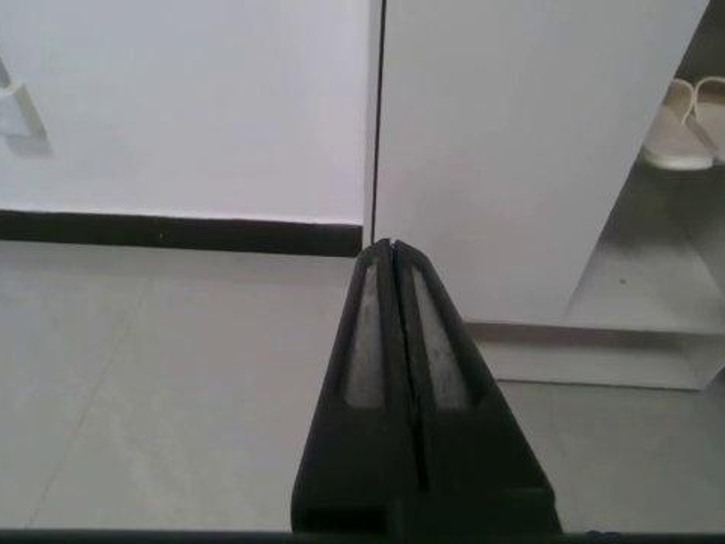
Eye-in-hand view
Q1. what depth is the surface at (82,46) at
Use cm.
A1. roughly 65.5 centimetres

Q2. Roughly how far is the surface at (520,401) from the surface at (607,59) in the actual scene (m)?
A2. roughly 0.456 metres

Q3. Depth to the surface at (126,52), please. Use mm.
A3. roughly 658 millimetres

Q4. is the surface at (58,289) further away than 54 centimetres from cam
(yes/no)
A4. yes

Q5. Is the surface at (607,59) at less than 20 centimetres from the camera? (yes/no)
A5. no

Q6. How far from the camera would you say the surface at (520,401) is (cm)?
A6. roughly 69.1 centimetres

